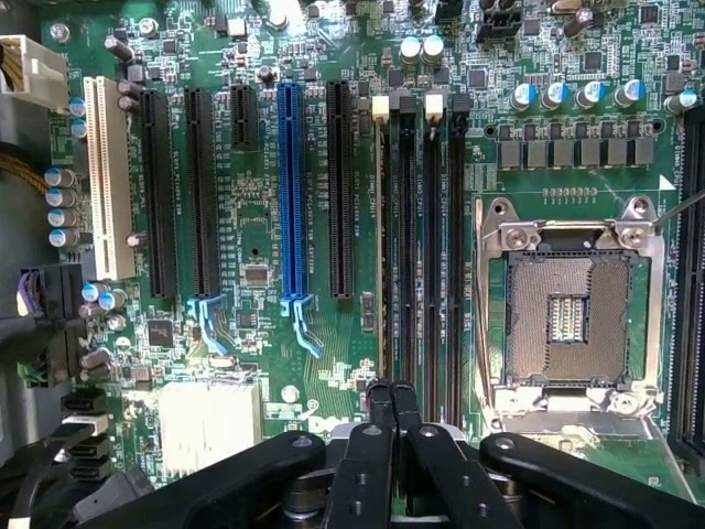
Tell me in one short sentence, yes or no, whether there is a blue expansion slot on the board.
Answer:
Yes, there is a blue expansion slot on the board.
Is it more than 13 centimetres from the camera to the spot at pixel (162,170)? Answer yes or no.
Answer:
yes
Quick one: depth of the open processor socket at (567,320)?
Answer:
around 18.3 centimetres
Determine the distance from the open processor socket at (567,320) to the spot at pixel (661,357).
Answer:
around 4.2 centimetres
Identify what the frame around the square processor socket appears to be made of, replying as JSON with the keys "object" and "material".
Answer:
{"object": "processor socket frame", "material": "metal"}
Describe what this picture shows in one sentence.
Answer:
A black gripper reaches in from the bottom edge over a green computer motherboard with expansion slots, memory slots, capacitors and an empty processor socket.
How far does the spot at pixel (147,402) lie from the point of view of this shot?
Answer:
around 20.7 centimetres
